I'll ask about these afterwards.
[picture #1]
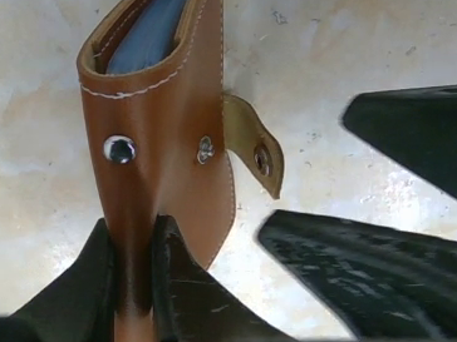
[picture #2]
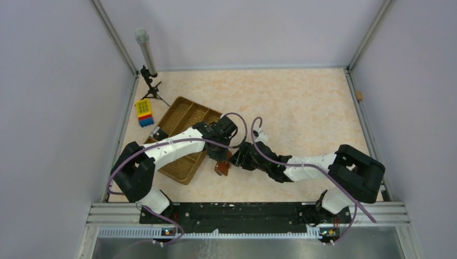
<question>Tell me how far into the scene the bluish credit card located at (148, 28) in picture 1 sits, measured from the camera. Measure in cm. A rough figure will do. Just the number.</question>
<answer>12</answer>
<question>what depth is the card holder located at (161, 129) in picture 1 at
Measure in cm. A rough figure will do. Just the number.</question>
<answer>11</answer>
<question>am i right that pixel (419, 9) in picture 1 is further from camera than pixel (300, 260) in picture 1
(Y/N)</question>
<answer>Y</answer>
